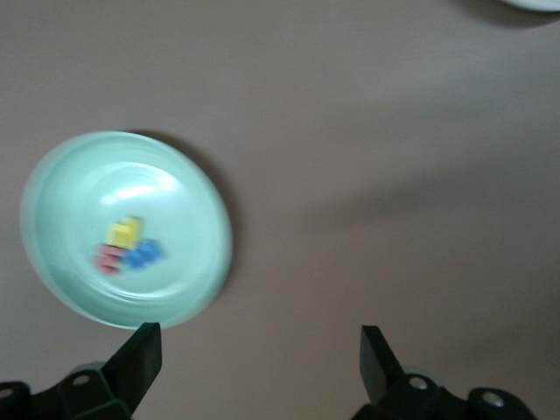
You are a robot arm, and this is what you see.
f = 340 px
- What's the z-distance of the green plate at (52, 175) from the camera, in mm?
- Maybe 326mm.
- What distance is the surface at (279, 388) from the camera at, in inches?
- The surface at (279, 388) sits about 15.3in away.
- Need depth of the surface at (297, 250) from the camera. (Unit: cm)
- The depth is 35.1cm.
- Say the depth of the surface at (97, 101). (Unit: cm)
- The depth is 32.8cm.
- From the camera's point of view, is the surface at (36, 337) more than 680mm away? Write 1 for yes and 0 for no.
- 0
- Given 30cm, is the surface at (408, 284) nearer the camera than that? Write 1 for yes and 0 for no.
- 0
